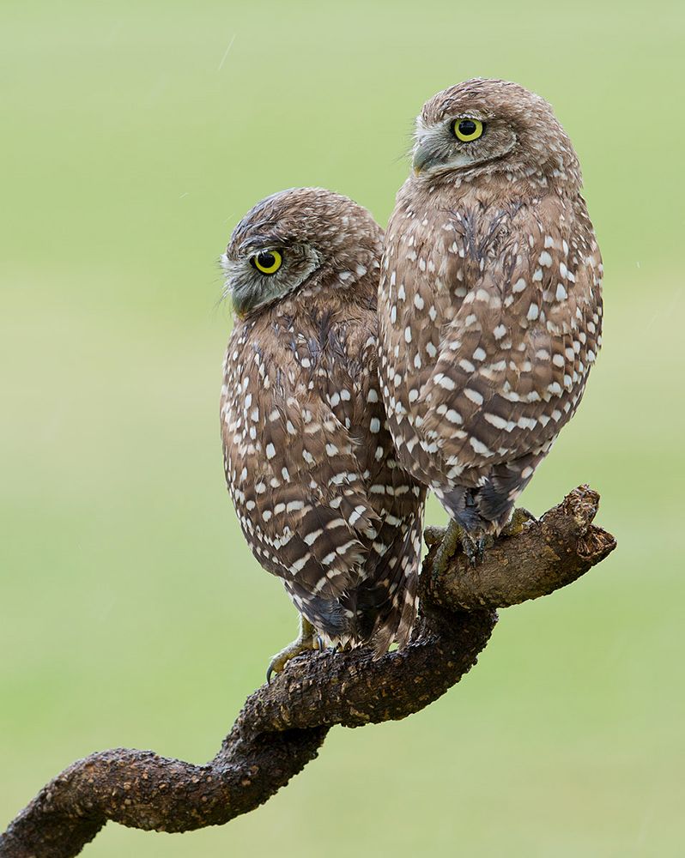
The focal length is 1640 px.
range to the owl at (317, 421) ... 29 inches
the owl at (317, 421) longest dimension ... 8 inches
